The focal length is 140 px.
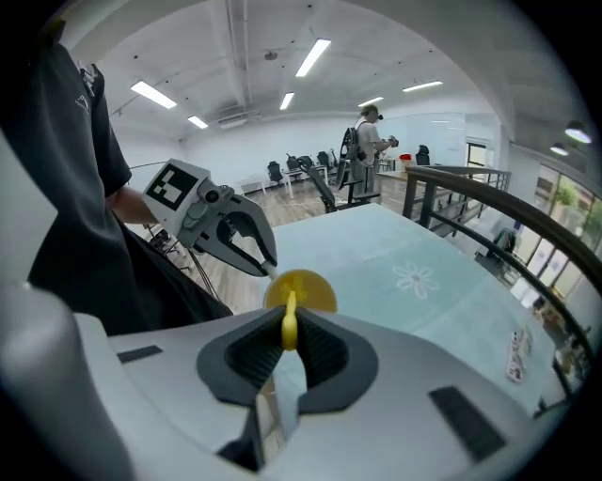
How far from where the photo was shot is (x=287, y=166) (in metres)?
5.498

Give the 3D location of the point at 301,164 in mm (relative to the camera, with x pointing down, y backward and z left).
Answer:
(-764, -1337, -79)

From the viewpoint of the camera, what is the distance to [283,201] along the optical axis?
4.256 metres

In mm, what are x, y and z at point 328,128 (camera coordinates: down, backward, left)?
(-4603, -4846, -1442)

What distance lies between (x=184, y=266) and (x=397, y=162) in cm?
677.2

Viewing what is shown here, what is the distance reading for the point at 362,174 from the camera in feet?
5.703

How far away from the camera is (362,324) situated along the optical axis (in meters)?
0.069

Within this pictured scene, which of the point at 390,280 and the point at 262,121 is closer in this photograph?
the point at 390,280

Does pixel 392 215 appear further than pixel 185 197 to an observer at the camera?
Yes

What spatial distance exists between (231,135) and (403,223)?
241.59 inches

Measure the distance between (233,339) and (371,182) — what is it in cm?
225.6

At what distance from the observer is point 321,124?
187.12 inches

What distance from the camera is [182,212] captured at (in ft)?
0.494

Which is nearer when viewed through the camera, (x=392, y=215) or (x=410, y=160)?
(x=392, y=215)

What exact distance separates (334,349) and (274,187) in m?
6.284

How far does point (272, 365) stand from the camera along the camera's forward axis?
0.257 ft

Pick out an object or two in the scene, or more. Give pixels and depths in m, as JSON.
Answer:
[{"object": "brush", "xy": [290, 319], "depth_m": 0.093}]

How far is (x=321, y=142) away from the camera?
5.170 meters
